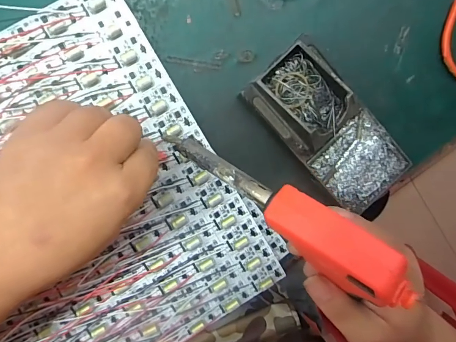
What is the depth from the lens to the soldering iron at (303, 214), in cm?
23.3
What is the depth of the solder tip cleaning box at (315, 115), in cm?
31.5
